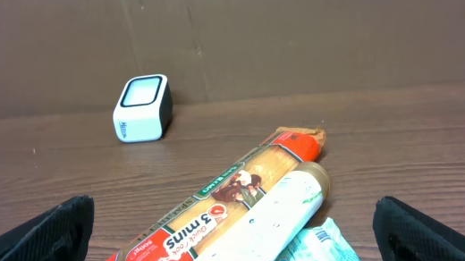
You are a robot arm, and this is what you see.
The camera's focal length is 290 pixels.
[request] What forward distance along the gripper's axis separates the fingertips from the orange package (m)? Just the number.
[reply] 0.124
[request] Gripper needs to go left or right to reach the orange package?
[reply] left
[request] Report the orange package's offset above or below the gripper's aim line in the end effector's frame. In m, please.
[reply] down by 0.154
